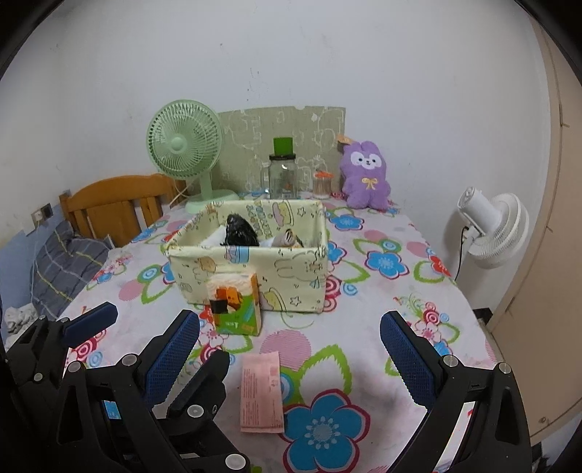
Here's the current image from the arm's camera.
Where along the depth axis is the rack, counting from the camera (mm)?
not in this picture
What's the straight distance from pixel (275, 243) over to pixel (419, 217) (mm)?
664 mm
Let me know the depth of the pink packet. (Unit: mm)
182 mm
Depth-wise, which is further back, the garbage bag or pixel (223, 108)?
no garbage bag visible
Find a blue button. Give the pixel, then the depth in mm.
no blue button in view
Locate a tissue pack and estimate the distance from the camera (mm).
(236, 304), 235 mm
